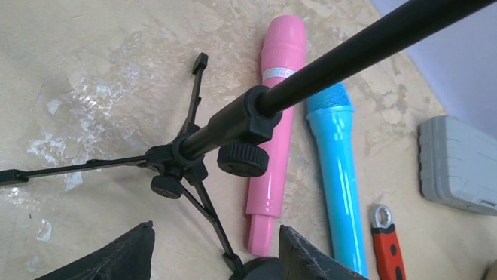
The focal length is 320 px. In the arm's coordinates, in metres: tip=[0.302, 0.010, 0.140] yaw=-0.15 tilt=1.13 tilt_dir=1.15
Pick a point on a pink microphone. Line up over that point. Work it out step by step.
Pink microphone: pixel (283, 53)
Going straight down, the gripper lands at: (142, 238)
Error right in the picture: about 0.111 m
Error up in the picture: about 0.175 m
Picture right, in the arm's axes = (cos(yaw), sin(yaw)) = (cos(-0.15), sin(-0.15)) = (0.989, -0.149)
Picture up, in the arm's axes = (-sin(yaw), cos(yaw)) = (0.149, 0.989)
Move = error right * picture right + error up * picture up = 0.111 * (0.989, -0.149) + 0.175 * (0.149, 0.989) = (0.136, 0.157) m
New position = tip + move = (0.302, 0.010) + (0.136, 0.157) = (0.438, 0.167) m
Distance to move = sqrt(0.136^2 + 0.157^2) = 0.208 m
Lined up to begin with (within 0.02 m)? 0.208 >= 0.02, so no
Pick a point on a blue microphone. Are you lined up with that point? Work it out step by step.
Blue microphone: pixel (329, 108)
Going straight down, the gripper lands at: (142, 238)
Error right in the picture: about 0.168 m
Error up in the picture: about 0.132 m
Picture right, in the arm's axes = (cos(yaw), sin(yaw)) = (cos(-0.15), sin(-0.15)) = (0.989, -0.149)
Picture up, in the arm's axes = (-sin(yaw), cos(yaw)) = (0.149, 0.989)
Move = error right * picture right + error up * picture up = 0.168 * (0.989, -0.149) + 0.132 * (0.149, 0.989) = (0.186, 0.106) m
New position = tip + move = (0.302, 0.010) + (0.186, 0.106) = (0.488, 0.116) m
Distance to move = sqrt(0.186^2 + 0.106^2) = 0.214 m
Lined up (within 0.02 m)? 0.214 >= 0.02, so no
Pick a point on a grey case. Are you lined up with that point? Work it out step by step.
Grey case: pixel (467, 161)
Going straight down, the gripper lands at: (142, 238)
Error right in the picture: about 0.425 m
Error up in the picture: about 0.111 m
Picture right, in the arm's axes = (cos(yaw), sin(yaw)) = (cos(-0.15), sin(-0.15)) = (0.989, -0.149)
Picture up, in the arm's axes = (-sin(yaw), cos(yaw)) = (0.149, 0.989)
Move = error right * picture right + error up * picture up = 0.425 * (0.989, -0.149) + 0.111 * (0.149, 0.989) = (0.437, 0.046) m
New position = tip + move = (0.302, 0.010) + (0.437, 0.046) = (0.739, 0.056) m
Distance to move = sqrt(0.437^2 + 0.046^2) = 0.439 m
Lined up (within 0.02 m)? 0.439 >= 0.02, so no
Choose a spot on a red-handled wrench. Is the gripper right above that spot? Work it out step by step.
Red-handled wrench: pixel (385, 236)
Going straight down, the gripper lands at: (142, 238)
Error right in the picture: about 0.282 m
Error up in the picture: about 0.007 m
Picture right, in the arm's axes = (cos(yaw), sin(yaw)) = (cos(-0.15), sin(-0.15)) = (0.989, -0.149)
Picture up, in the arm's axes = (-sin(yaw), cos(yaw)) = (0.149, 0.989)
Move = error right * picture right + error up * picture up = 0.282 * (0.989, -0.149) + 0.007 * (0.149, 0.989) = (0.280, -0.035) m
New position = tip + move = (0.302, 0.010) + (0.280, -0.035) = (0.582, -0.025) m
Distance to move = sqrt(0.280^2 + (-0.035)^2) = 0.282 m
Lined up (within 0.02 m)? 0.282 >= 0.02, so no
